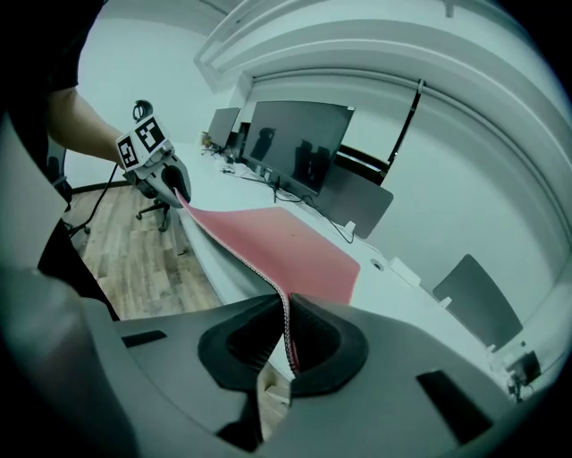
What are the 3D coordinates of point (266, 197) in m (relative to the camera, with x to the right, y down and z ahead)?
(-0.102, -0.149, 0.635)

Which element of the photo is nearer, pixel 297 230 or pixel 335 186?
pixel 297 230

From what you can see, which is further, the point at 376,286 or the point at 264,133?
the point at 264,133

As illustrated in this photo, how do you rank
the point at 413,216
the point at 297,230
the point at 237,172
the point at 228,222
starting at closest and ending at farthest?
the point at 228,222 < the point at 297,230 < the point at 413,216 < the point at 237,172

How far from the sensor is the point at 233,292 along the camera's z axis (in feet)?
0.695

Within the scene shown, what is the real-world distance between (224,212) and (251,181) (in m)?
0.435

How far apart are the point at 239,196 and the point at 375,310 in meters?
0.608

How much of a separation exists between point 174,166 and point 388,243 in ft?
3.367

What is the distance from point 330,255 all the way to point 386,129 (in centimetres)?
85.1

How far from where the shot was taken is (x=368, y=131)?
66.9 cm

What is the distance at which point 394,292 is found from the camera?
0.349 metres

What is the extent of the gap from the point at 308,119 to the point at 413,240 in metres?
0.846

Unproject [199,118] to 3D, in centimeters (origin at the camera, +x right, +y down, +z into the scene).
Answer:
(-132.7, -165.2, 147.5)

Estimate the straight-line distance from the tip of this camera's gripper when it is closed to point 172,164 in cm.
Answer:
33.2

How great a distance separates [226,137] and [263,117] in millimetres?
531

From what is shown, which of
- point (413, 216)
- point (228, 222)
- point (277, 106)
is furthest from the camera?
point (413, 216)

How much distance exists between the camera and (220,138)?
102.8 cm

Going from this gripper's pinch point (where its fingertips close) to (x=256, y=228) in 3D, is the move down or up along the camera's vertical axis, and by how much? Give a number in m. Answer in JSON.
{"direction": "up", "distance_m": 0.052}

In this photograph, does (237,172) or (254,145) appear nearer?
(254,145)

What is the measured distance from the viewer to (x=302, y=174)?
55.5 cm

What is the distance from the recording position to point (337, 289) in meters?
0.291

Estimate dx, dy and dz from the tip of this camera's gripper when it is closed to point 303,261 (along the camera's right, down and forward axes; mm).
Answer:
(46, 31, 222)

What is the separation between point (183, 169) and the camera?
25.3 cm

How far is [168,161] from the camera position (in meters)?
0.214

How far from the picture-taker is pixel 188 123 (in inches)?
56.16

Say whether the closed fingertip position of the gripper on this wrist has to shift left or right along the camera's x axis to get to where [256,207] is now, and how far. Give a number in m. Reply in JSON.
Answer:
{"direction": "left", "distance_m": 0.116}

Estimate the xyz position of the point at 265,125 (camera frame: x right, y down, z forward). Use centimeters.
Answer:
(-11.9, -55.6, 62.4)
